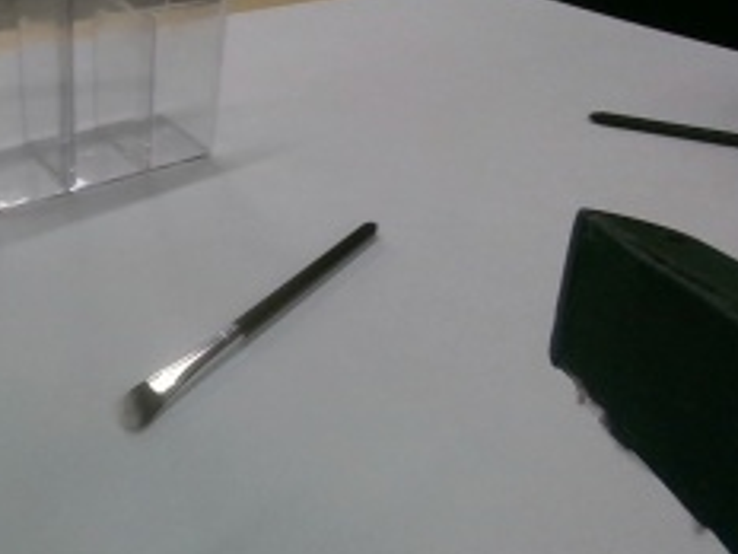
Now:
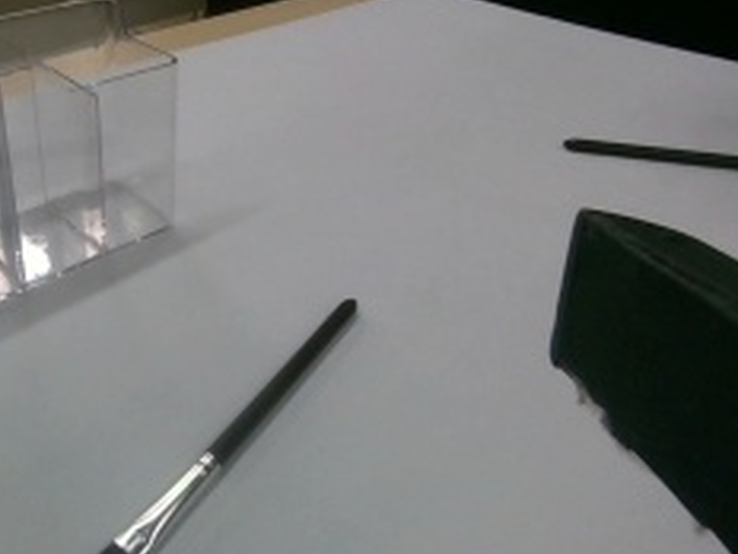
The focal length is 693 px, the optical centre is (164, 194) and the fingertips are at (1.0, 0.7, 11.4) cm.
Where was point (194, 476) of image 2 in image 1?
[220, 339]
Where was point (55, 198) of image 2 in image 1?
[105, 124]
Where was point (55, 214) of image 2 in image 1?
[104, 137]
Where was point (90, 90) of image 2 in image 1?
[149, 24]
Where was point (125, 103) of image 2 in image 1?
[178, 41]
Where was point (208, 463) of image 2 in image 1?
[233, 331]
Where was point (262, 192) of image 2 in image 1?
[296, 135]
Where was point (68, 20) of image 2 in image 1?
out of view
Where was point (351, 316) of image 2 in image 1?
[371, 236]
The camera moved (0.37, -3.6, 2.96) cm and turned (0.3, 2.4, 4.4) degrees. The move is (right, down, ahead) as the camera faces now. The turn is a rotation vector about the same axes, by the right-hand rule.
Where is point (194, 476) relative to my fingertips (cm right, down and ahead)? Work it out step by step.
In image 1: (220, 339)
Lens distortion: small
Corrected for the turn = (220, 339) rotated by (-0.3, -2.4, -4.4) degrees = (202, 339)
Shift in y = 339 − 476 = -137 px
Pixels from centre = 339 − 194 = 145 px
Depth = (focal length × move down − pixels from centre × move ahead) ÷ shift = (693 × (-3.6) − 145 × 2.96) ÷ (-137) = (-2494.8 − 429.2) ÷ (-137) = -2924 ÷ (-137) = 21.3 cm
Right of the camera = (x − centre x) × depth ÷ focal length = (194 − 164) × 21.3 ÷ 693 = 0.9 cm
Down from the camera = (y − centre y) × depth ÷ focal length = (476 − 194) × 21.3 ÷ 693 = 8.7 cm
From the fingertips = (right, down, depth) − fingertips = (0.9, 8.7, 21.3) − (1.0, 0.7, 11.4) = (-0.1, 8.0, 9.9) cm
Would closing now pinch that exact spot? no
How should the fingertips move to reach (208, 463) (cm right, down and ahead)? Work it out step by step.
In image 1: (233, 331)
Lens distortion: small
Corrected for the turn = (233, 331) rotated by (-0.3, -2.4, -4.4) degrees = (214, 330)
Shift in y = 330 − 463 = -133 px
Pixels from centre = 330 − 194 = 136 px
Depth = (focal length × move down − pixels from centre × move ahead) ÷ shift = (693 × (-3.6) − 136 × 2.96) ÷ (-133) = (-2494.8 − 402.56) ÷ (-133) = -2897.36 ÷ (-133) = 21.8 cm
Right of the camera = (x − centre x) × depth ÷ focal length = (208 − 164) × 21.8 ÷ 693 = 1.4 cm
Down from the camera = (y − centre y) × depth ÷ focal length = (463 − 194) × 21.8 ÷ 693 = 8.5 cm
From the fingertips = (right, down, depth) − fingertips = (1.4, 8.5, 21.8) − (1.0, 0.7, 11.4) = (0.4, 7.8, 10.4) cm
Would closing now pinch that exact spot? no
